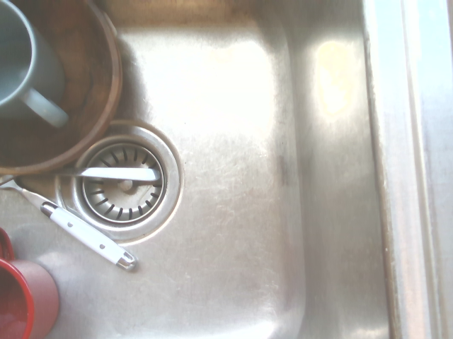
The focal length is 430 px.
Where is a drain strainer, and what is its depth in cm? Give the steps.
Pixel: (122, 201)
Edge pixels: (114, 222), (134, 144)
Span in pixels = sqrt((134 - 114)**2 + (222 - 144)**2) = 81 px
Actual span ~ 7.7 cm
Depth = focal length * actual span / span in pixels = 430 * 7.7 / 81 = 40.9 cm
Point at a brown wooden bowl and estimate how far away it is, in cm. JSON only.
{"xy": [74, 27], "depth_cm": 39.6}
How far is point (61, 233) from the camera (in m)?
0.40
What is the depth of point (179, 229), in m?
0.40
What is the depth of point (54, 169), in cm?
40.4
